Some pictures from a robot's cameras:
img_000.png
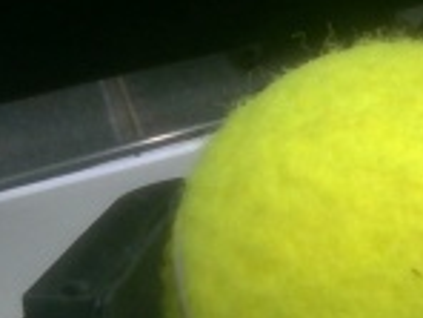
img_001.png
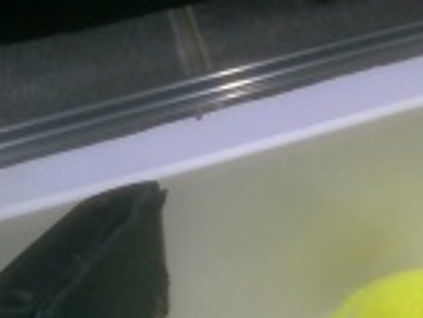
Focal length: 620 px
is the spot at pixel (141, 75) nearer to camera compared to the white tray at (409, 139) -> nope
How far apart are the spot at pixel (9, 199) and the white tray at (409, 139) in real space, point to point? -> 18.0cm
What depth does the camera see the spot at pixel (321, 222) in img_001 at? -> 16.5cm
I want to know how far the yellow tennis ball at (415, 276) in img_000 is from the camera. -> 6.0cm
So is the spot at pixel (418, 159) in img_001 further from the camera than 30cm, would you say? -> nope
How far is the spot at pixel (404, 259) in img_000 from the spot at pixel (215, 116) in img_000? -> 133.1cm
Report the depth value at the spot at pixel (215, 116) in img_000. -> 138.8cm
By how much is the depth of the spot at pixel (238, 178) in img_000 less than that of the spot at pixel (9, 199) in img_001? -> 20.2cm
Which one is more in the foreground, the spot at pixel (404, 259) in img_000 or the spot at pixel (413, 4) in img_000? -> the spot at pixel (404, 259) in img_000
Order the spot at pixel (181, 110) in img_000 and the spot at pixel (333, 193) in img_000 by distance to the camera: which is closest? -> the spot at pixel (333, 193) in img_000
